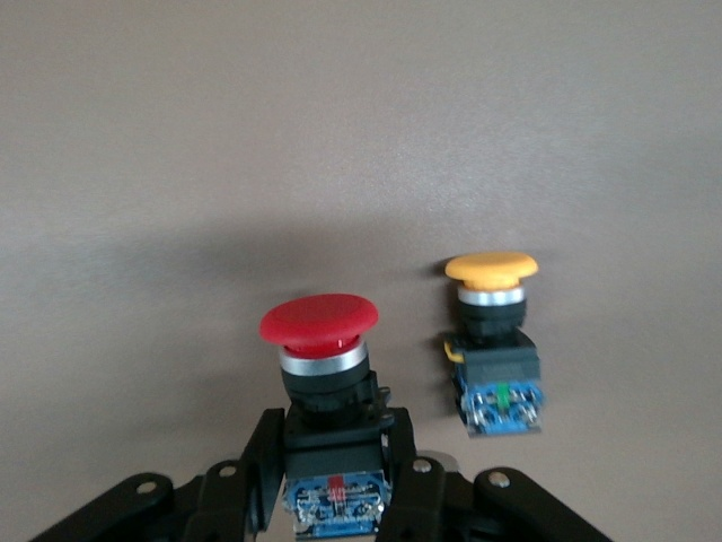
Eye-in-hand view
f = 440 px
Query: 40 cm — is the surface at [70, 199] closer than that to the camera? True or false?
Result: True
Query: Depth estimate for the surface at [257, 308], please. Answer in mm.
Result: Roughly 212 mm from the viewpoint.
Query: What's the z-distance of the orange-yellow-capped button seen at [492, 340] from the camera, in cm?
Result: Somewhere near 18.4 cm.
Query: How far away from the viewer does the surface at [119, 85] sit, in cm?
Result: Roughly 20.0 cm from the viewpoint.
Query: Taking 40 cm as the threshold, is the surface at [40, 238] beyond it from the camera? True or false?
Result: False
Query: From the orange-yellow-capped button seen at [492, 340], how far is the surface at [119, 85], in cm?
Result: That's roughly 20.4 cm.
